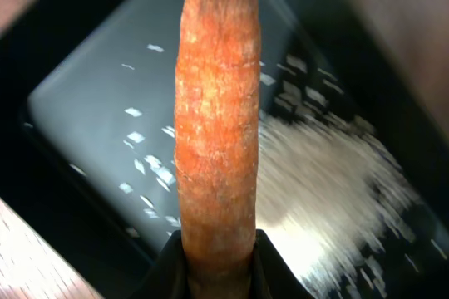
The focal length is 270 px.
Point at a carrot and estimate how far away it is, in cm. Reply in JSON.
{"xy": [217, 66], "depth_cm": 6.0}
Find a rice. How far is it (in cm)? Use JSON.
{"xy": [324, 215], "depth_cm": 17.1}
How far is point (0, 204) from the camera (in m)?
0.18
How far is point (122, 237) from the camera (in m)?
0.18
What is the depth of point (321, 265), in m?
0.18
